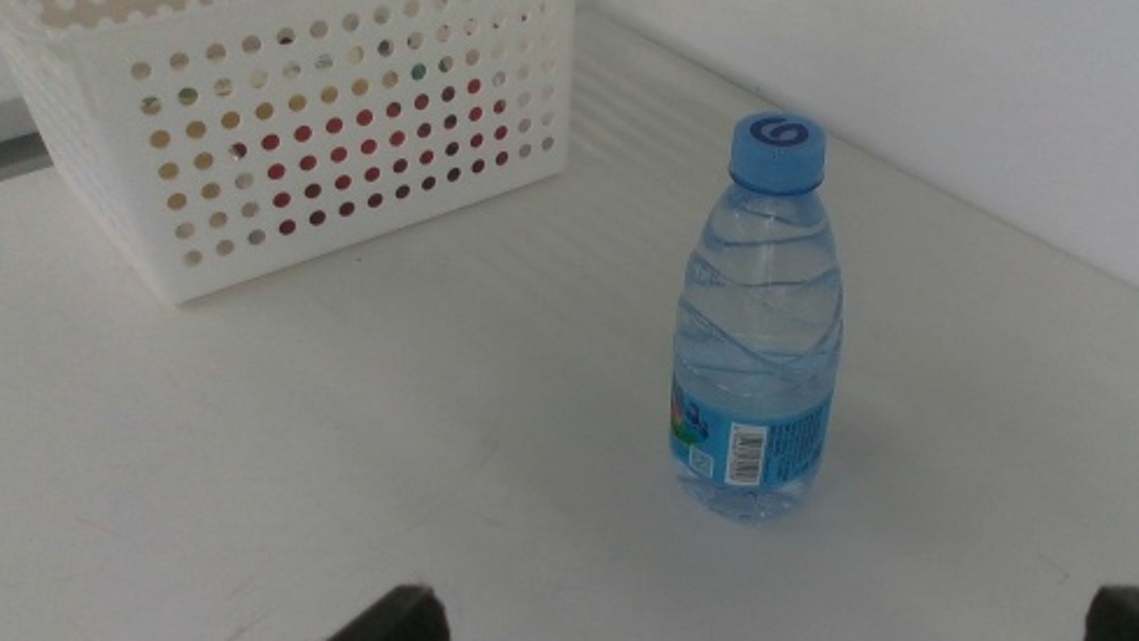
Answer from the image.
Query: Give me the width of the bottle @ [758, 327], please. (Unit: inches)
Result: Roughly 2.4 inches.
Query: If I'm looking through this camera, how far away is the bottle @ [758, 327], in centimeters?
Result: Close to 37.0 centimeters.
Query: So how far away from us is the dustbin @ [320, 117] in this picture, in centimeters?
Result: The depth is 50.2 centimeters.
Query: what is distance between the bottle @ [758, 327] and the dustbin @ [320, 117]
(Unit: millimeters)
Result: Around 263 millimeters, point to point.
